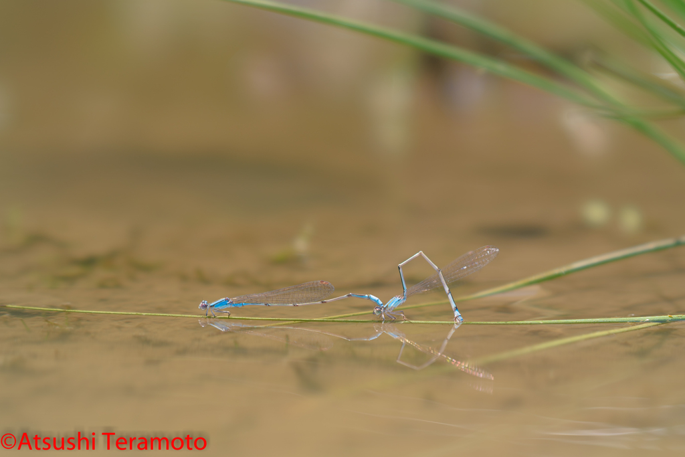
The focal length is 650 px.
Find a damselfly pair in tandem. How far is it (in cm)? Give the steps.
Pixel: (380, 308)
Endpoints: (199, 308), (495, 256)
Size in the image = √((495 - 199)² + (308 - 256)²) = 301 px
Physical size ≈ 5.4 cm
Depth = focal length · physical size / size in the image = 650 · 5.4 / 301 = 11.7 cm
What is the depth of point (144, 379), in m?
0.083
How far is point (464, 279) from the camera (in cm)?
12.4
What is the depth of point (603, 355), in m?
0.089
